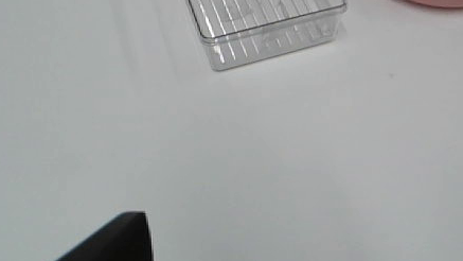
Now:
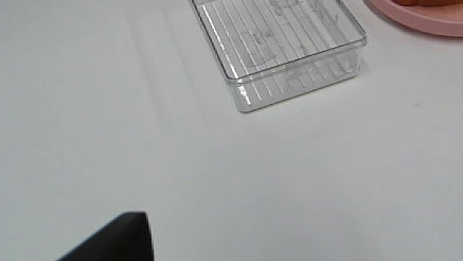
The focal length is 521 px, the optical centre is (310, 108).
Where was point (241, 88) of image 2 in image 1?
[216, 47]
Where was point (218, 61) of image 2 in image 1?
[192, 13]
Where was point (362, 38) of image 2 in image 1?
[343, 4]
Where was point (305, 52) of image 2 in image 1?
[284, 10]
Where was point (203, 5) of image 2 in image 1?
out of view
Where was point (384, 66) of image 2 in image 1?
[362, 31]
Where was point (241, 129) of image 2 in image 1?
[213, 88]
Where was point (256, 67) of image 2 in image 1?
[233, 23]
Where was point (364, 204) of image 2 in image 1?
[331, 174]
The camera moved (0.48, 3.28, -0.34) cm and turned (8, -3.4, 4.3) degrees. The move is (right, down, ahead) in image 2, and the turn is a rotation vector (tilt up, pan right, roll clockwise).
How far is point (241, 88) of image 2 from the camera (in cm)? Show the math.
Match in image 1: (216, 47)
Lens distortion: small
Without the rotation = (216, 47) rotated by (-8, 3.4, -4.3) degrees = (247, 126)
Shift in y = 126 − 88 = 38 px
Pixels from centre = 126 − 108 = 18 px
Depth = (focal length × move down − pixels from centre × move ahead) / shift = (521 × 3.28 − 18 × (-0.34)) / 38 = (1708.88 − (-6.12)) / 38 = 1715 / 38 = 45.1 cm
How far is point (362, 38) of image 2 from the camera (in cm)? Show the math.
Match in image 1: (343, 4)
Lens distortion: small
Without the rotation = (343, 4) rotated by (-8, 3.4, -4.3) degrees = (368, 74)
Shift in y = 74 − 38 = 36 px
Pixels from centre = 74 − 108 = -34 px
Depth = (focal length × move down − pixels from centre × move ahead) / shift = (521 × 3.28 − (-34) × (-0.34)) / 36 = (1708.88 − 11.56) / 36 = 1697.32 / 36 = 47.1 cm
